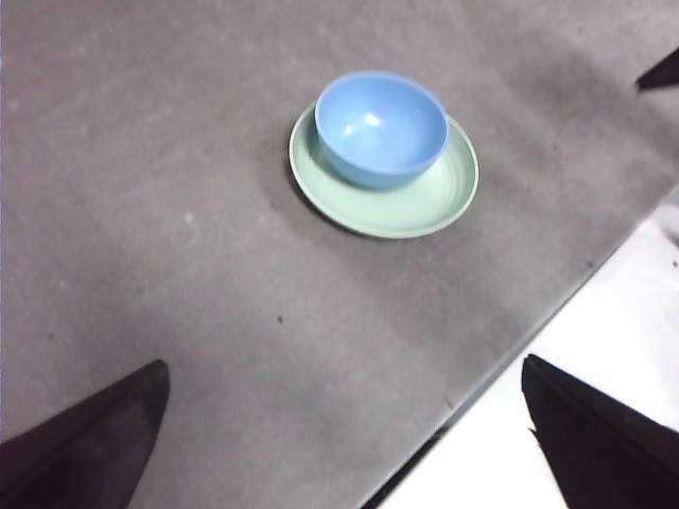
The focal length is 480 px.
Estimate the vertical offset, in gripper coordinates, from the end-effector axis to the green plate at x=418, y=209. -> Move the gripper 5.9 cm down.
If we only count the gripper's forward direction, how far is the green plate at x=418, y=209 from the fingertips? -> 37.9 cm along the approach axis.
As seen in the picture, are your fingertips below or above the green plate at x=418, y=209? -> The fingertips appear below the green plate at x=418, y=209 in the picture.
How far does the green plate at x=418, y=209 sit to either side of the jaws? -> From here, 7.3 cm right.
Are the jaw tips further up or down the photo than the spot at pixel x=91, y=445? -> In the photo, the jaw tips appear further up.
